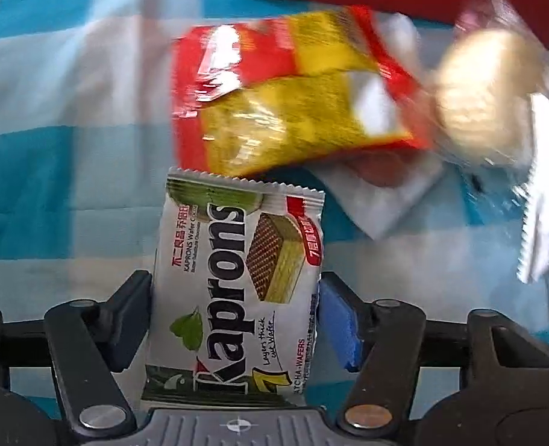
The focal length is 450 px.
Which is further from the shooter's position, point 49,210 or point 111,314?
point 49,210

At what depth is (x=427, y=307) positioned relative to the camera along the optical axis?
0.593 ft

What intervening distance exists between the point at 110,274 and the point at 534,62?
0.189 m

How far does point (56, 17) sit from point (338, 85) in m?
0.138

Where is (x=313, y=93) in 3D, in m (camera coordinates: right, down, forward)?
(0.015, -0.048, 0.162)

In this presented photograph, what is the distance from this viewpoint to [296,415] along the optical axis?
0.065 m

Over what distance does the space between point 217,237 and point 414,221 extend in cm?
9.1

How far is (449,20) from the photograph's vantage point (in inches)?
8.50

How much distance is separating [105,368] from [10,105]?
0.147 m

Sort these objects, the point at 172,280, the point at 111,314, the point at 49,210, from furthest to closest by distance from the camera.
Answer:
1. the point at 49,210
2. the point at 172,280
3. the point at 111,314

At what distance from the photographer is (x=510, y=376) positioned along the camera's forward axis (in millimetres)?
70

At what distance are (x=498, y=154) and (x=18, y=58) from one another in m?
0.213

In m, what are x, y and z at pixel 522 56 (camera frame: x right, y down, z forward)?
(0.102, -0.064, 0.154)

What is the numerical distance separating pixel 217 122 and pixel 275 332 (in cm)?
8.1

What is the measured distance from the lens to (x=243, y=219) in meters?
0.144

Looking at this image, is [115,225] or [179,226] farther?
[115,225]

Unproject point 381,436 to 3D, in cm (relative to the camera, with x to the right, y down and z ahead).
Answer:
(1.6, 3.2, 6.1)

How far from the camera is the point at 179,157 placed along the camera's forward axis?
0.174 metres

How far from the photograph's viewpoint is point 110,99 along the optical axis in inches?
6.88

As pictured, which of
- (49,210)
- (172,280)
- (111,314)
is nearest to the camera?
(111,314)

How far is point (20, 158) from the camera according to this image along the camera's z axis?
162 millimetres

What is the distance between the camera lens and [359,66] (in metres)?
0.166

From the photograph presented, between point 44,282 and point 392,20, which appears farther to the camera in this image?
point 392,20
